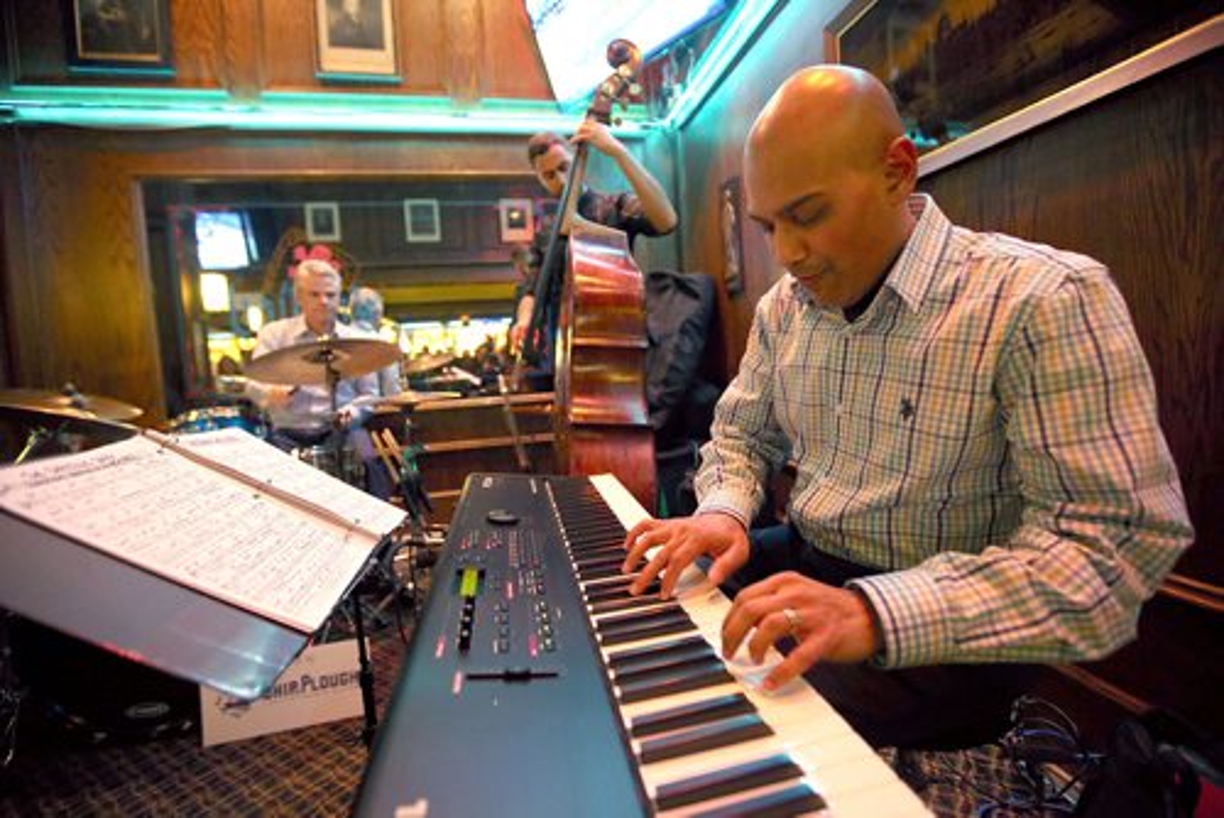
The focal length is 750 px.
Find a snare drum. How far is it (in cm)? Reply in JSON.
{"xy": [219, 420], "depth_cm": 243.3}
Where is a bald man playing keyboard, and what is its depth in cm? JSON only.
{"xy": [921, 444], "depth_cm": 91.2}
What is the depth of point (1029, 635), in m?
0.690
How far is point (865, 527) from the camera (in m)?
0.979
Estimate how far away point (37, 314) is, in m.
2.944
